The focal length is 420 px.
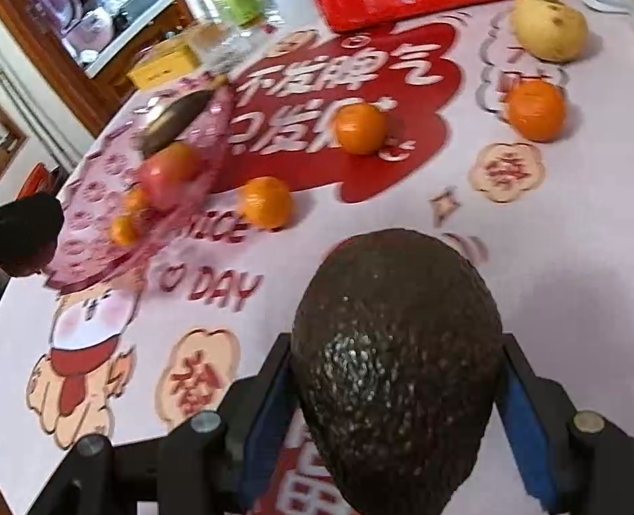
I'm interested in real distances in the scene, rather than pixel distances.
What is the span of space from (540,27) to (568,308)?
232mm

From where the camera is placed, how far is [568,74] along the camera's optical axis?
27.6cm

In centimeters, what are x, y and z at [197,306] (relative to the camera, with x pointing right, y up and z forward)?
(-9.7, -4.0, 32.1)

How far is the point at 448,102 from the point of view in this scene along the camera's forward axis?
0.318 meters

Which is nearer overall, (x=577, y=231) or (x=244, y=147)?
(x=577, y=231)

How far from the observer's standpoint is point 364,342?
3.43 inches

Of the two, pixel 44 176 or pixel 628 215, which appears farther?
pixel 44 176

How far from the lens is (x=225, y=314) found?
303 millimetres

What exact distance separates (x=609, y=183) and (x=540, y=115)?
0.066 m

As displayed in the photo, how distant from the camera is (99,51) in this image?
1.309 m

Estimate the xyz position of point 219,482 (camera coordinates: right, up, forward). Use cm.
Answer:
(-2.0, -4.3, 7.0)

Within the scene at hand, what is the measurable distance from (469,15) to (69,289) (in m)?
0.492

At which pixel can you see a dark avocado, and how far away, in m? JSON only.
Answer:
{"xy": [395, 377], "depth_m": 0.082}

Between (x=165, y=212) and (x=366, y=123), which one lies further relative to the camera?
(x=165, y=212)

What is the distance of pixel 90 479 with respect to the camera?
0.062 m

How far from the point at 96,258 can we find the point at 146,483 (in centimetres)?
37.8

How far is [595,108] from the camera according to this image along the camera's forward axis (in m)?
0.246

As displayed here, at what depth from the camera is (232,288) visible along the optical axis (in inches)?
12.32
